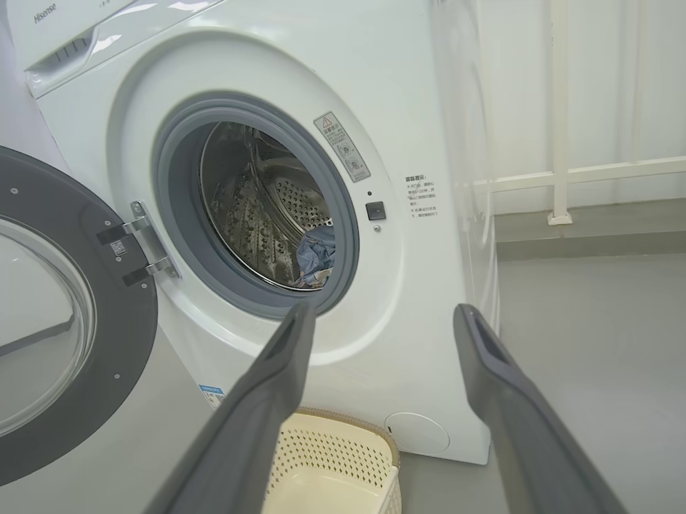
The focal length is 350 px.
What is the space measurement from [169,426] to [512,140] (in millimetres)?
1159

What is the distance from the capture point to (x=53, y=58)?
1.705 ft

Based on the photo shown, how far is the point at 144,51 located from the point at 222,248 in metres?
0.303

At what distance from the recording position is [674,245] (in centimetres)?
83.5

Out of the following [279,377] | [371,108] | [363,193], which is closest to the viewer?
[279,377]

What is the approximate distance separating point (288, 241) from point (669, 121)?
101.7 centimetres

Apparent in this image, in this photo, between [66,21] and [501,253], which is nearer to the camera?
[66,21]

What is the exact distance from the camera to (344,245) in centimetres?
43.7

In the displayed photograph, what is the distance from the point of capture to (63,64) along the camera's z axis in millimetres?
497

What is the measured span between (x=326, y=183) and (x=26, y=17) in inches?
20.45

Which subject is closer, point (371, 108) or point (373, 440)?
point (371, 108)

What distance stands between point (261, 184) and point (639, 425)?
0.828 metres

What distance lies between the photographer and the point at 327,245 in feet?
2.117

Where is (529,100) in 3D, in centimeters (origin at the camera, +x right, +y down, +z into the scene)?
(50.6, -43.0, 90.8)

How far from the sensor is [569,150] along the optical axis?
93.2 cm

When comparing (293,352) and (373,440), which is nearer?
(293,352)

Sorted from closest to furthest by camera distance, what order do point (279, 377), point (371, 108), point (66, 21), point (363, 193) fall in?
1. point (279, 377)
2. point (371, 108)
3. point (363, 193)
4. point (66, 21)

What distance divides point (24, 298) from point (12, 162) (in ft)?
0.549

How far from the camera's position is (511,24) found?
846 mm

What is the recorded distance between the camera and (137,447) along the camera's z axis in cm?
79.7

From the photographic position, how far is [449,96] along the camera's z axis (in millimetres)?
335

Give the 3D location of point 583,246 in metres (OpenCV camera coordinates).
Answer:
(0.672, -0.029, 0.924)

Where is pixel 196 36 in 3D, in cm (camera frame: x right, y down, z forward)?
(-15.8, -23.7, 38.1)
